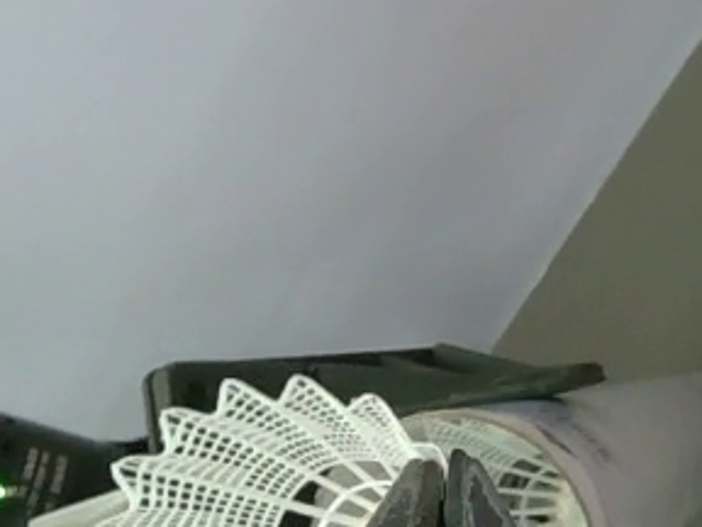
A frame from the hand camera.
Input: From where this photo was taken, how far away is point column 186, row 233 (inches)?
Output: 29.1 in
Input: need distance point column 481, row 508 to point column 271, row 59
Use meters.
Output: 0.614 m
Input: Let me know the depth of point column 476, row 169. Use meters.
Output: 0.787 m
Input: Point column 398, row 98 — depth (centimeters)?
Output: 73.9 cm
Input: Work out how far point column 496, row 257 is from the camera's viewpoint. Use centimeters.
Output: 83.1 cm
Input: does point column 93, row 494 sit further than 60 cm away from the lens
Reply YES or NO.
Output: NO
